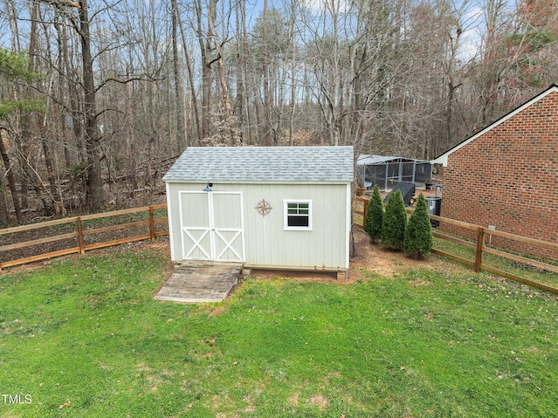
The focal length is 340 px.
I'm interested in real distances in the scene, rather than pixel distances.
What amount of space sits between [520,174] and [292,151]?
6.46 meters

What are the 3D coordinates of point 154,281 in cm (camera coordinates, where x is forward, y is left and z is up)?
(803, 295, -171)

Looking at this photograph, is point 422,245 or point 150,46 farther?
point 150,46

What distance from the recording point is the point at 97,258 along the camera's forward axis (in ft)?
31.0

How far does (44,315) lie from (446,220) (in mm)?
9307

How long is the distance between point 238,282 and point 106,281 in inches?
122

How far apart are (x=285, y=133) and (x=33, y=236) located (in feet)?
49.2

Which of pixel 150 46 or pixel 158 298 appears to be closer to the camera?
pixel 158 298

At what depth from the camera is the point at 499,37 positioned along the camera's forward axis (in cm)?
1906

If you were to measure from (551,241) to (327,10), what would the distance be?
32.8 feet

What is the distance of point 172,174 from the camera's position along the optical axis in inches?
327

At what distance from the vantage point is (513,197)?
9742 millimetres

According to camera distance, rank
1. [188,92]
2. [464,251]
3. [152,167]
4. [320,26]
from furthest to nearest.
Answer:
[188,92] → [152,167] → [320,26] → [464,251]

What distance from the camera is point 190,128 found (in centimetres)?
2507

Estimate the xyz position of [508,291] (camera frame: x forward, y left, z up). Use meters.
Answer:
(7.02, -4.75, -1.72)

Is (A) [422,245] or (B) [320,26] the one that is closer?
(A) [422,245]

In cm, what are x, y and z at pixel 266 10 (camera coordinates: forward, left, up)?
(2020, 73, 1185)

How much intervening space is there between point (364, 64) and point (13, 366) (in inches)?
471

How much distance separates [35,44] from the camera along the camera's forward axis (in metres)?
12.9

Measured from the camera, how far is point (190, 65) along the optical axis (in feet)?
68.1

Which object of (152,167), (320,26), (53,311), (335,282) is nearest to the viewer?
(53,311)

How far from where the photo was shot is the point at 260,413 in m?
4.08

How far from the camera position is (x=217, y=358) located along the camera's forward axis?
513 centimetres
